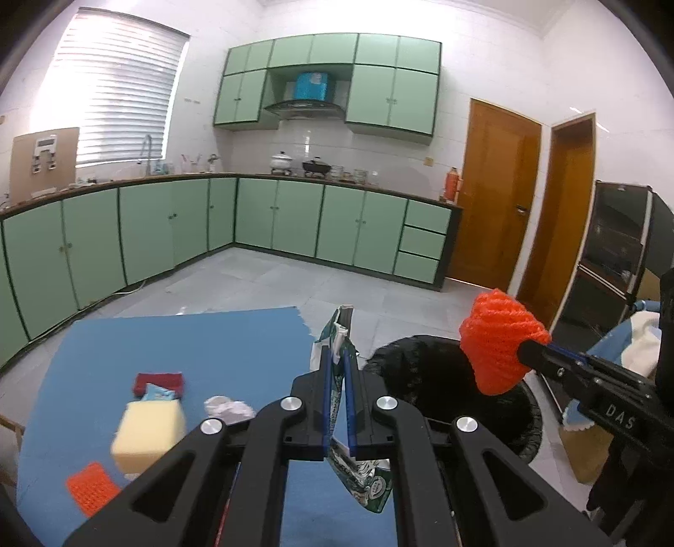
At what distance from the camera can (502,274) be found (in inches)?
93.79

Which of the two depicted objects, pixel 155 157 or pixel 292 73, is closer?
pixel 155 157

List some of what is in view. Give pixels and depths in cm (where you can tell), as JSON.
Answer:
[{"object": "yellow sponge", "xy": [147, 433], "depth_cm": 17.1}, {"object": "blue mat", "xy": [189, 344], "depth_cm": 40.6}, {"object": "dark cabinet", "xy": [619, 235]}, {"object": "bin", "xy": [421, 370], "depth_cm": 49.8}, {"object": "crumpled white paper", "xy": [227, 410], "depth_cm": 24.5}, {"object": "dark red cloth", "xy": [160, 381], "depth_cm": 29.7}]

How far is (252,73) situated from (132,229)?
1.973m

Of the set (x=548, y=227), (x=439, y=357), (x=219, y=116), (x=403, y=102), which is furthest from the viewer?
(x=219, y=116)

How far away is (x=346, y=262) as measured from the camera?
2273 millimetres

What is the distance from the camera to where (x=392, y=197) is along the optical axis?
196.1 cm

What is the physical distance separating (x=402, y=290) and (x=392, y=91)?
1726mm

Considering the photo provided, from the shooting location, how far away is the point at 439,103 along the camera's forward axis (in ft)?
6.392

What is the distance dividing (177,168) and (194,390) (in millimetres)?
2475

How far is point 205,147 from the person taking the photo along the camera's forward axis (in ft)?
7.255

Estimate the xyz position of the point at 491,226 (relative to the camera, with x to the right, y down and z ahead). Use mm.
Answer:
(1573, -622, 2259)

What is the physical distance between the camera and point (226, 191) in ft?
7.055

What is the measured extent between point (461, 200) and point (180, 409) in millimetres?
2665

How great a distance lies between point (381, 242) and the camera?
212.1 cm

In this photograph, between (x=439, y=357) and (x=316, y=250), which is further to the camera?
(x=316, y=250)

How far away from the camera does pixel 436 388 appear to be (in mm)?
515

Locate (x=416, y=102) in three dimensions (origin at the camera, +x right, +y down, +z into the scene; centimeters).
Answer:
(65.9, -154.7, 168.7)
